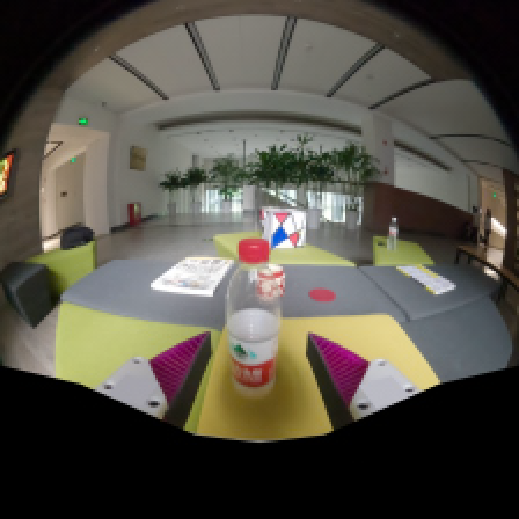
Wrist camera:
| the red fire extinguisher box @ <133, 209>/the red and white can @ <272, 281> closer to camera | The red and white can |
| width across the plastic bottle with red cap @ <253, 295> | 54 mm |
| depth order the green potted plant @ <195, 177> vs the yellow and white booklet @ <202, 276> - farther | The green potted plant |
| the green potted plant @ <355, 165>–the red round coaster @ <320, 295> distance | 4024 mm |
